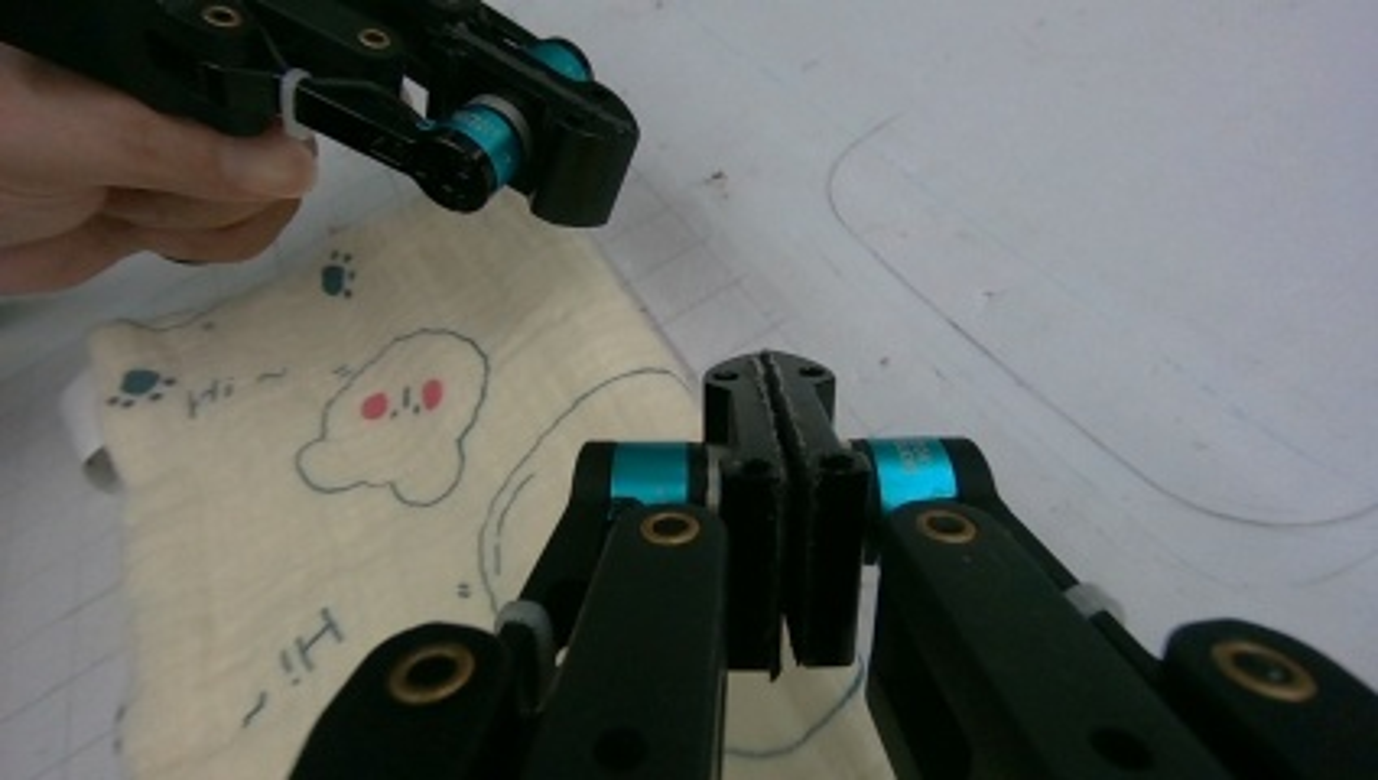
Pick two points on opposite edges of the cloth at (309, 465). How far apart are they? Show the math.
Physical span ~ 14.4 cm
Edge pixels: (130, 597), (597, 256)
Span in pixels = sqrt((597 - 130)**2 + (597 - 256)**2) = 578 px
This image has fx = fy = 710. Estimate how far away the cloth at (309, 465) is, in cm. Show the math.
Distance from the camera = focal length * physical span / span in pixels = 710 * 14.4 / 578 = 17.7 cm
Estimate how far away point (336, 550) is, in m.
0.169
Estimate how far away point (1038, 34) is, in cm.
21.1
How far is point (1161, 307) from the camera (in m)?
0.151
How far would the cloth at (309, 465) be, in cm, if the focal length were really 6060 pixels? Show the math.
Distance from the camera = focal length * physical span / span in pixels = 6060 * 14.4 / 578 = 151.0 cm
